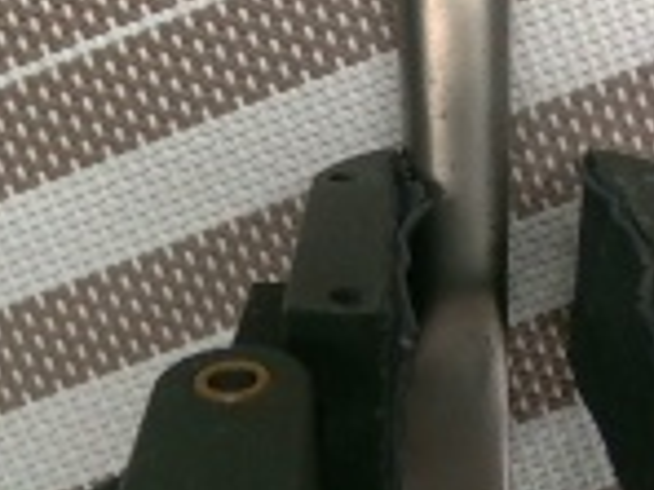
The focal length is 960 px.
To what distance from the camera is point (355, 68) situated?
10.5 cm

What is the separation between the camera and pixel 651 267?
0.077 m

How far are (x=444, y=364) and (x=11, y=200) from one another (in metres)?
0.052

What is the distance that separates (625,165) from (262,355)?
1.87 inches

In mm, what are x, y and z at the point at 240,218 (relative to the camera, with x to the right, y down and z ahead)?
(-9, -3, 109)

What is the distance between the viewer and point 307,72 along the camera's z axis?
10.5 cm

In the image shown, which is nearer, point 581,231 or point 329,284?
point 329,284

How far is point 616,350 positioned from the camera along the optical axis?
8.4 centimetres

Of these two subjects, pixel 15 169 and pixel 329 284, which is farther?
pixel 15 169

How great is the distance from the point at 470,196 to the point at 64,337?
0.166 ft

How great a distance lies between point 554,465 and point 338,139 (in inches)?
1.77

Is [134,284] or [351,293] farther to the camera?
[134,284]

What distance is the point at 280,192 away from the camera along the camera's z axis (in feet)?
0.354

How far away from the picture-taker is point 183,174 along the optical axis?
10.8 cm

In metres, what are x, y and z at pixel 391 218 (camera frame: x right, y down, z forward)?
(0.006, -0.002, 0.082)

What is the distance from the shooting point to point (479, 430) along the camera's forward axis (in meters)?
0.097

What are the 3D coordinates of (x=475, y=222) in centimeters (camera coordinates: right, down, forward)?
(1.5, -0.2, 9.3)

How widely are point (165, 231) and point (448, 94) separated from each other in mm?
37

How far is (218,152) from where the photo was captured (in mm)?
107

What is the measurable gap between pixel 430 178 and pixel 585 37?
26 millimetres

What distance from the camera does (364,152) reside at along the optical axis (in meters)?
0.106
